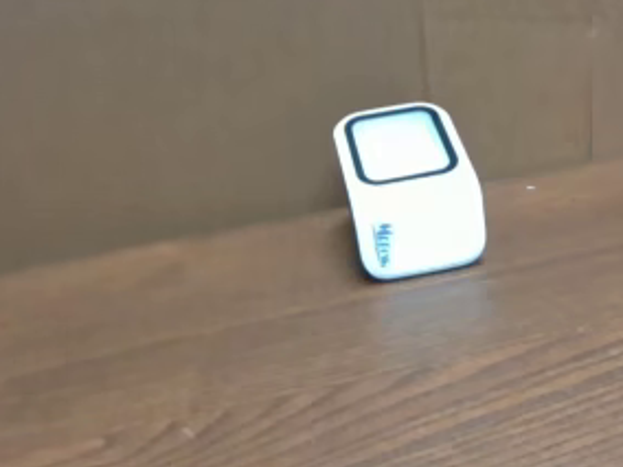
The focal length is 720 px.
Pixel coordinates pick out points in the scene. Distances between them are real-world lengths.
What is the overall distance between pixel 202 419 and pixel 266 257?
193 millimetres

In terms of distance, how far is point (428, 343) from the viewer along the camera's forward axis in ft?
1.40

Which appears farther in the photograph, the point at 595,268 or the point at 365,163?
the point at 365,163

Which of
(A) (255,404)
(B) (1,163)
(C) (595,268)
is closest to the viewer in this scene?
(A) (255,404)

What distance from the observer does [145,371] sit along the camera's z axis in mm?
454

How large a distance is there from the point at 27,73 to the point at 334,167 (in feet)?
0.83

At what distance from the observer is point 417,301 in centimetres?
47.1

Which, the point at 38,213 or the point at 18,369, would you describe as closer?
the point at 18,369

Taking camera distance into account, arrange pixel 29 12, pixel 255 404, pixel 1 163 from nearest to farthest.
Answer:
pixel 255 404, pixel 29 12, pixel 1 163

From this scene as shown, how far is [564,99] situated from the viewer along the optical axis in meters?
0.62

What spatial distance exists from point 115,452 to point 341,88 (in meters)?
0.35

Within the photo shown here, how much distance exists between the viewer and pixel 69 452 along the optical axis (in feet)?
1.30

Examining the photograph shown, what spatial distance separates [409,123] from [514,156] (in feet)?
0.49

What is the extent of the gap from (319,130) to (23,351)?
0.951 feet

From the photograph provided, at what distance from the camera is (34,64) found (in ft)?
1.93

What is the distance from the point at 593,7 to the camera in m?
0.59

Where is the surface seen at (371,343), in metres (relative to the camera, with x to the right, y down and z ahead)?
(0.038, 0.068, 0.438)

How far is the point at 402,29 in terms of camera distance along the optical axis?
59.1 centimetres

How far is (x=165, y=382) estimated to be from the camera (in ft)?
1.45

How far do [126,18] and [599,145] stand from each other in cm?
42.0

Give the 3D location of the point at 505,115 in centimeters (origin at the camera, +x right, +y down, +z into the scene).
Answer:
(17.2, -10.4, 62.5)

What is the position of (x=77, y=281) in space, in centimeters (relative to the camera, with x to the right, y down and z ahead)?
(-18.6, 4.0, 59.4)

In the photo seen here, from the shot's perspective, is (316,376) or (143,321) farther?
(143,321)
